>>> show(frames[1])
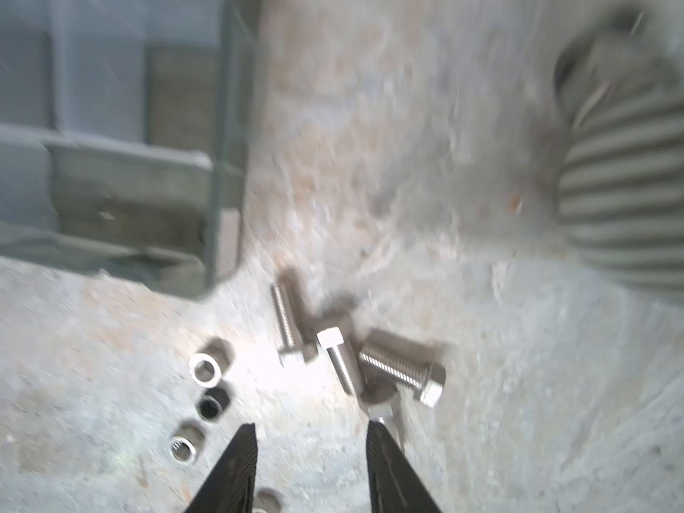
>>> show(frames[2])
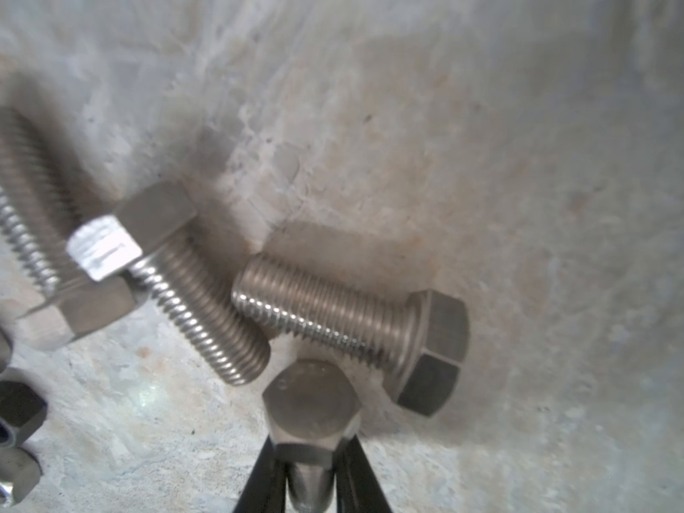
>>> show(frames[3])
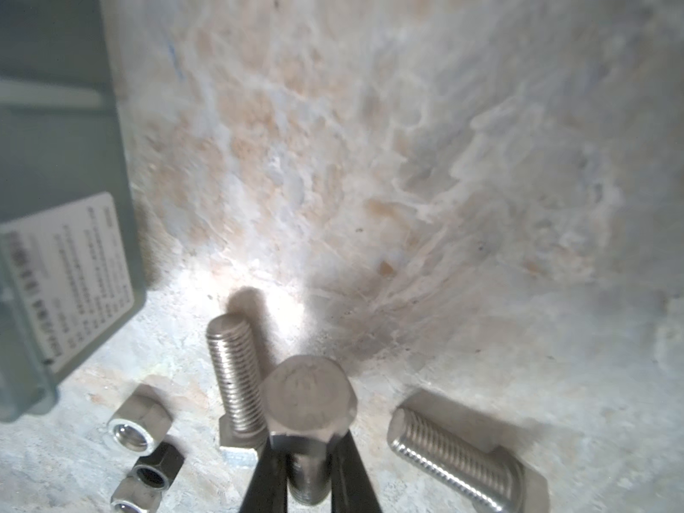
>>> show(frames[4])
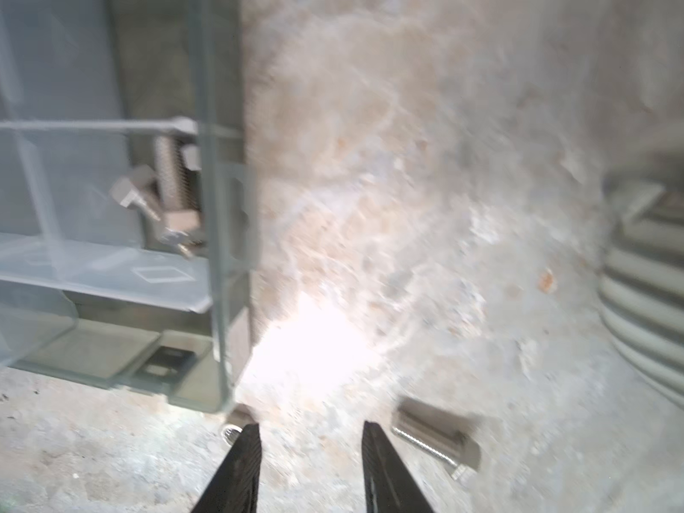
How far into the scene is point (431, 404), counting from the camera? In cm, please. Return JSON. {"estimate_cm": 18.5}
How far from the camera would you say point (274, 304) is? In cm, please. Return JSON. {"estimate_cm": 17.7}
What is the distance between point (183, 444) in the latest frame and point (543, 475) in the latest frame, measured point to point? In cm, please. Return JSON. {"estimate_cm": 26.8}
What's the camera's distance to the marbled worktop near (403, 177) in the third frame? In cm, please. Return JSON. {"estimate_cm": 8.0}
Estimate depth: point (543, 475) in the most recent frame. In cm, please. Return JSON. {"estimate_cm": 19.0}
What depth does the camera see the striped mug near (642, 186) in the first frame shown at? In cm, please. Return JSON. {"estimate_cm": 11.3}
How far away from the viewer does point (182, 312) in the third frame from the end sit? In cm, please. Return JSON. {"estimate_cm": 6.3}
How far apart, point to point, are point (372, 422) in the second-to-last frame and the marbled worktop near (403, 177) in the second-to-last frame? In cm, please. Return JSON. {"estimate_cm": 8.9}
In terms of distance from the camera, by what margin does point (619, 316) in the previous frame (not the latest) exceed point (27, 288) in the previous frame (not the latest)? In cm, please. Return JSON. {"estimate_cm": 3.6}
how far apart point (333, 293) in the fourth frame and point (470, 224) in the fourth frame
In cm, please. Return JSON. {"estimate_cm": 7.9}
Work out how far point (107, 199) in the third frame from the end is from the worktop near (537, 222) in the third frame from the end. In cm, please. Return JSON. {"estimate_cm": 10.4}
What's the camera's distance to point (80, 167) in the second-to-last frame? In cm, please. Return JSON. {"estimate_cm": 6.4}
